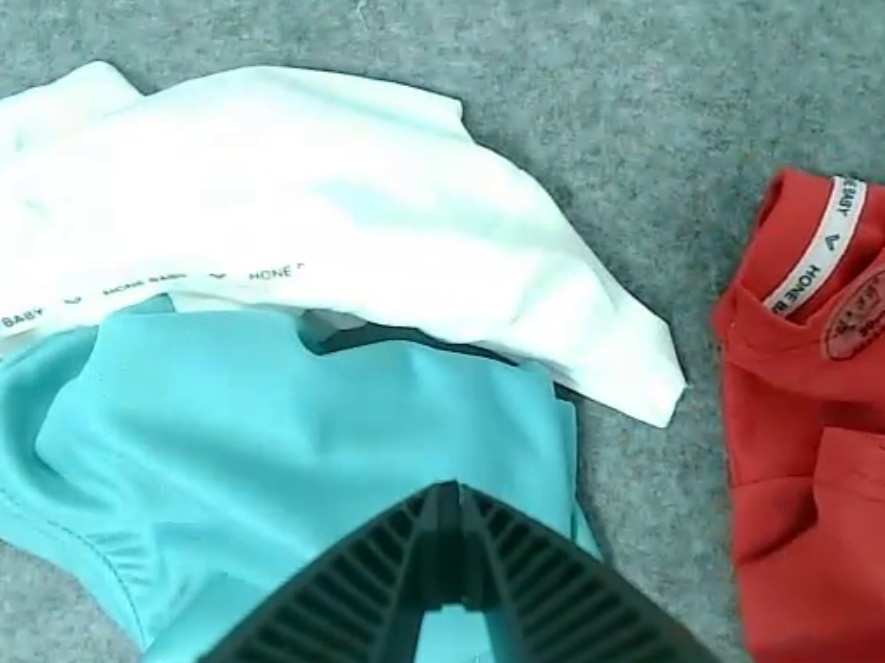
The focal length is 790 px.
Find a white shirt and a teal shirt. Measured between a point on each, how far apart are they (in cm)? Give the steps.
White shirt: at (297, 217), depth: about 22.3 cm
Teal shirt: at (283, 459), depth: about 21.6 cm
Gap across the image: about 6.8 cm
Depth gap = 22.3 - 21.6 = 0.7 cm
Straight-line distance = sqrt(gap across the image^2 + depth gap^2) = sqrt(6.8^2 + 0.7^2) = 6.8 cm
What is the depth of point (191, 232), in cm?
22.8
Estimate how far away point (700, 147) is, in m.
0.276
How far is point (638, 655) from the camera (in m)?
0.091
